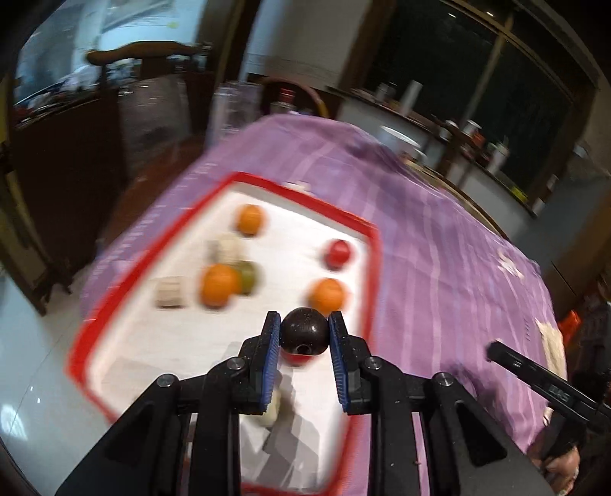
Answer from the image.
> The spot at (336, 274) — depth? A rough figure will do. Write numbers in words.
twenty-six centimetres
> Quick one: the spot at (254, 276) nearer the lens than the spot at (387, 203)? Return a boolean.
true
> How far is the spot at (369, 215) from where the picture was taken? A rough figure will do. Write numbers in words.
thirty-six centimetres
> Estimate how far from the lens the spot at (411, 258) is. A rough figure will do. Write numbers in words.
thirty-two centimetres
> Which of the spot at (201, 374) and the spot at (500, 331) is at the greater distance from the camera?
the spot at (500, 331)
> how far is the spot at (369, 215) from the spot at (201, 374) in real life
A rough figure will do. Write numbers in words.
thirty-two centimetres
